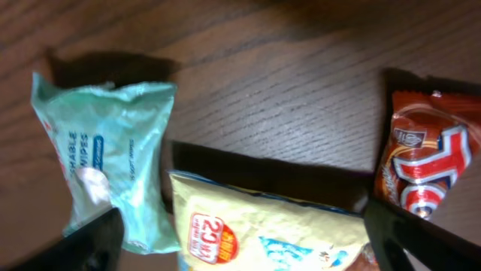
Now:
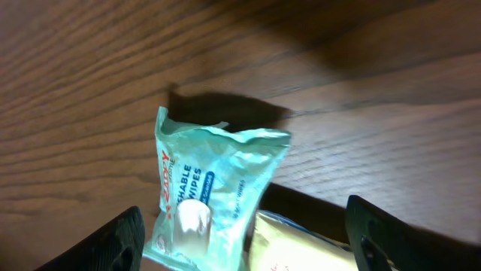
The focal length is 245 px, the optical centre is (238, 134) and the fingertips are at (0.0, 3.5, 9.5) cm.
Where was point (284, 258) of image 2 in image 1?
[201, 214]
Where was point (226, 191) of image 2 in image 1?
[118, 154]
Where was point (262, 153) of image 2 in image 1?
[147, 108]
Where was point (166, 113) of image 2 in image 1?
[40, 79]
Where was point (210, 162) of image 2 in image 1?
[96, 126]
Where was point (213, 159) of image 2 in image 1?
[98, 123]
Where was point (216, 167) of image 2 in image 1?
[104, 130]
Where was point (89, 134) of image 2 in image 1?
out of view
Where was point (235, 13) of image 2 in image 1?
out of view
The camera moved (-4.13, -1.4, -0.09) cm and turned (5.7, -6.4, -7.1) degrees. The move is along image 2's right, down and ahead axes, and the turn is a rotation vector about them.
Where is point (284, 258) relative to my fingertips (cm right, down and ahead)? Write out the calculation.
Same point in image 1: (201, 214)
Lens distortion: small
Without the rotation = (201, 214) rotated by (-5.7, 6.4, 7.1) degrees = (216, 237)
Parallax in x = 216 − 284 = -68 px
Pixels from centre = 216 − 238 = -22 px
Depth = (focal length × move right − pixels from centre × move ahead) ÷ parallax = (245 × (-4.13) − (-22) × (-0.09)) ÷ (-68) = (-1011.85 − 1.98) ÷ (-68) = -1013.83 ÷ (-68) = 14.9 cm
Right of the camera = (x − centre x) × depth ÷ focal length = (284 − 238) × 14.9 ÷ 245 = 2.8 cm
Down from the camera = (y − centre y) × depth ÷ focal length = (258 − 134) × 14.9 ÷ 245 = 7.5 cm
From the fingertips = (right, down, depth) − fingertips = (2.8, 7.5, 14.9) − (0.0, 3.5, 9.5) = (2.8, 4.0, 5.4) cm
Would closing now pinch that exact spot? no
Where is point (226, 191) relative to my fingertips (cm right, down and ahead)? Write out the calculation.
Same point in image 1: (118, 154)
Lens distortion: small
Without the rotation = (118, 154) rotated by (-5.7, 6.4, 7.1) degrees = (146, 164)
Parallax in x = 146 − 226 = -80 px
Pixels from centre = 146 − 238 = -92 px
Depth = (focal length × move right − pixels from centre × move ahead) ÷ parallax = (245 × (-4.13) − (-92) × (-0.09)) ÷ (-80) = (-1011.85 − 8.28) ÷ (-80) = -1020.13 ÷ (-80) = 12.8 cm
Right of the camera = (x − centre x) × depth ÷ focal length = (226 − 238) × 12.8 ÷ 245 = -0.6 cm
Down from the camera = (y − centre y) × depth ÷ focal length = (191 − 134) × 12.8 ÷ 245 = 3.0 cm
From the fingertips = (right, down, depth) − fingertips = (-0.6, 3.0, 12.8) − (0.0, 3.5, 9.5) = (-0.6, -0.5, 3.3) cm
Would closing now pinch that exact spot? no
